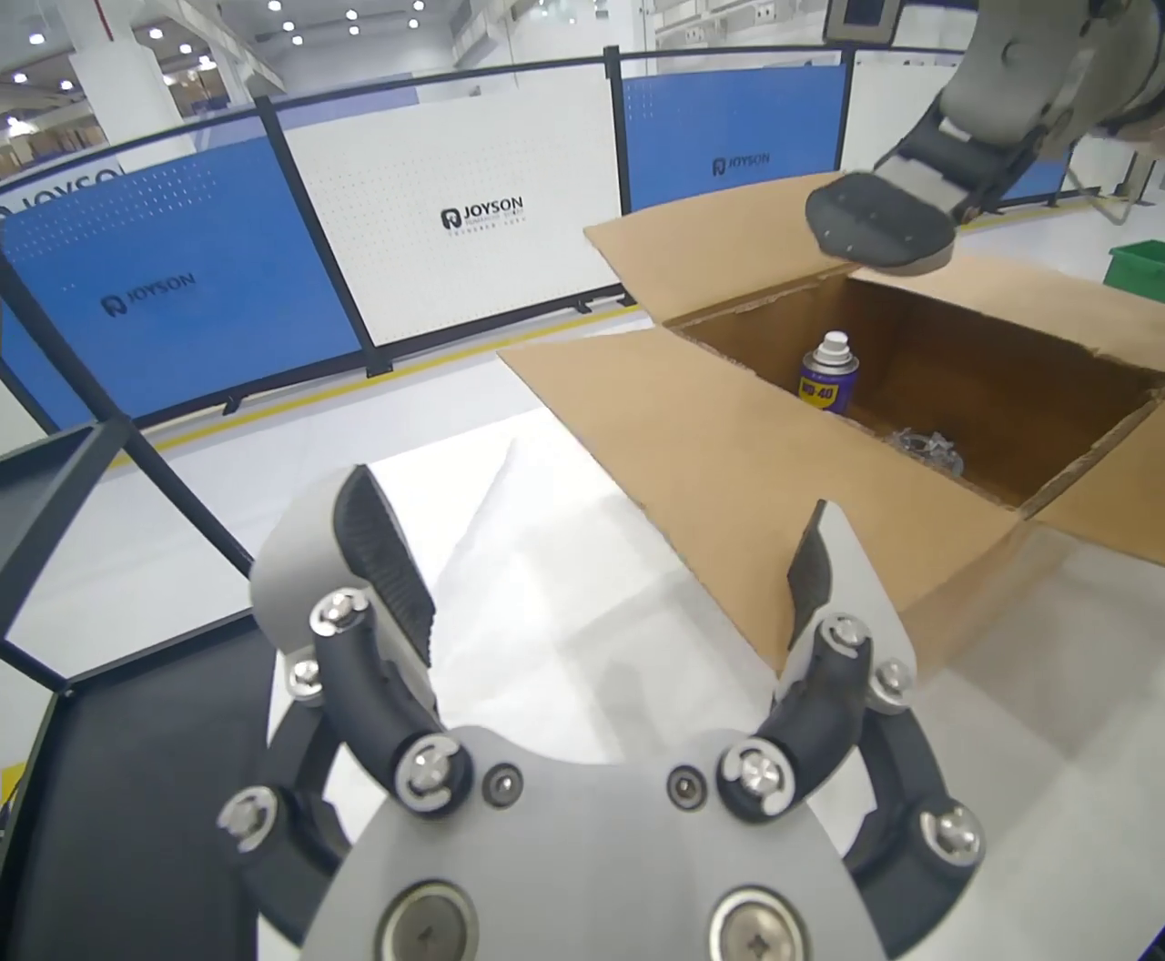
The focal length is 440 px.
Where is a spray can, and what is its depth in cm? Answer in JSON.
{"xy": [827, 369], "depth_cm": 35.0}
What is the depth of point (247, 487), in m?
1.679
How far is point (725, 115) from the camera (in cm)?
216.3
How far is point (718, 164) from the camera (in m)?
2.299
